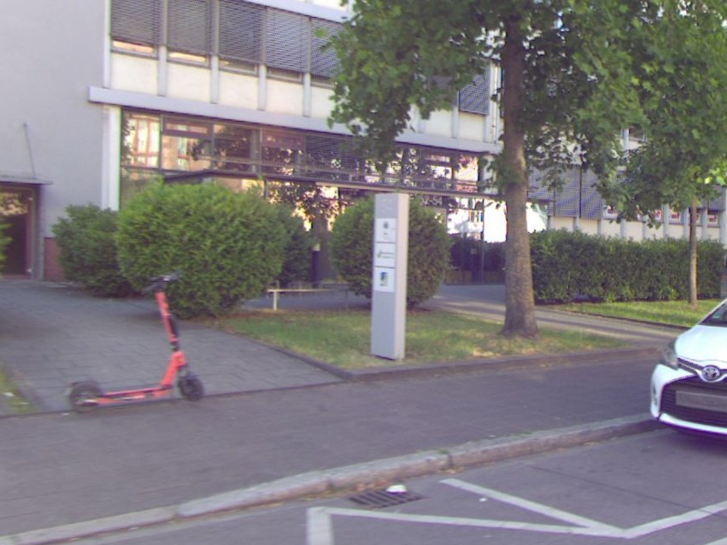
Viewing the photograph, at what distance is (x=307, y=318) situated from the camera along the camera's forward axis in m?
14.8

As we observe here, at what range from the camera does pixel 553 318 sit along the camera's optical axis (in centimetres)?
1664

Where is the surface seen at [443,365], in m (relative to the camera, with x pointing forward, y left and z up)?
(10.24, -0.99, -1.09)

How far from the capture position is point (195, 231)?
43.5 feet

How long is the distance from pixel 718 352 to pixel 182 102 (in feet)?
63.4

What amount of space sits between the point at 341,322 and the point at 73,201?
1122cm

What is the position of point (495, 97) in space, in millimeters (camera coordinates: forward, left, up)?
(12574, -2019, 2549)

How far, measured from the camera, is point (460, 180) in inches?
1016

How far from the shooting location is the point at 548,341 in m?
12.2

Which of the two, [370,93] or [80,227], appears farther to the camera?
[80,227]

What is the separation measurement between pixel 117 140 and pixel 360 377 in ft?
51.3

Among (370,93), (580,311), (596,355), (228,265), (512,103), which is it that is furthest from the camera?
(580,311)

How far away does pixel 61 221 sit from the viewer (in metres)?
19.3

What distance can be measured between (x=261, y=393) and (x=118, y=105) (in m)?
15.8

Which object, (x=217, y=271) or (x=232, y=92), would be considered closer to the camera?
(x=217, y=271)

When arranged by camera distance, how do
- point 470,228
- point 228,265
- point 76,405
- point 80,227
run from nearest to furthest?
point 76,405
point 228,265
point 80,227
point 470,228

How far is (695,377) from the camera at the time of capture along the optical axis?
22.5ft

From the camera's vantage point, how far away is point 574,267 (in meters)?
18.7

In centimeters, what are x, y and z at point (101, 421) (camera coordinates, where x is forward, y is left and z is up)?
(786, 228, -126)

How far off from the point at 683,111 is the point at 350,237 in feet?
24.1

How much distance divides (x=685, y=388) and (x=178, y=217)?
8.67 m

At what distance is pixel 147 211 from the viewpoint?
13.4 m

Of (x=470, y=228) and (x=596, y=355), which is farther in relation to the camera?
(x=470, y=228)
